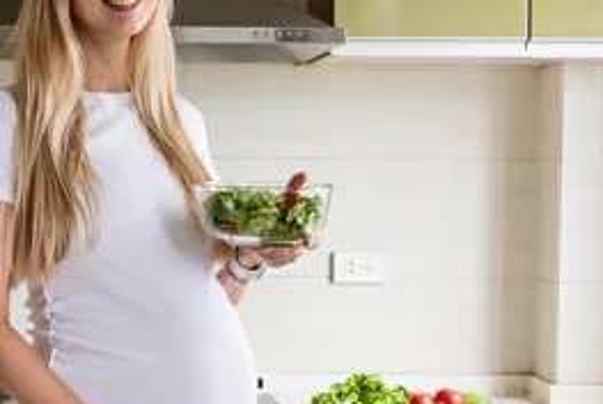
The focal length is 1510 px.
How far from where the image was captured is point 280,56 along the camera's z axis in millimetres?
3240

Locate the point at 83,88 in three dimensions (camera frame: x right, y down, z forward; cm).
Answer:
(-30, -15, 203)

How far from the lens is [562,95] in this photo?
133 inches

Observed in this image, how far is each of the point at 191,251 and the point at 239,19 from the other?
1.10 meters

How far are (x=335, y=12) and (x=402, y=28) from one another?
142mm

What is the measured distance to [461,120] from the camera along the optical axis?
353 centimetres

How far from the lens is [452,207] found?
3.54 meters

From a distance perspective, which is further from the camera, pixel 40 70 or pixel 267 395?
pixel 267 395

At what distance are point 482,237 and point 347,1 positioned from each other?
74cm

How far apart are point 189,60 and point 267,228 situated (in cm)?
138

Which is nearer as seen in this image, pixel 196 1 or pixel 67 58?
pixel 67 58

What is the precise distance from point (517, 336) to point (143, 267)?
5.79ft

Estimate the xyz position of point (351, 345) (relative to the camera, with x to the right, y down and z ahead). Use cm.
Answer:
(12, 33, 353)

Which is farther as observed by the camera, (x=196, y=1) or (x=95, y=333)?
(x=196, y=1)

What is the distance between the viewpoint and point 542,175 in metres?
3.53

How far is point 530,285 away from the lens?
11.7ft

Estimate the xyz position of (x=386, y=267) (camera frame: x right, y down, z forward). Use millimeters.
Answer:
(197, 152, 3524)

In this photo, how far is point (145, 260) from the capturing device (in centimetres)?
197

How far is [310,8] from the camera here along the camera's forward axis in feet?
11.3

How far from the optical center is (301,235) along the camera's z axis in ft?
6.56

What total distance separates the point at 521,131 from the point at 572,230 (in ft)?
0.91
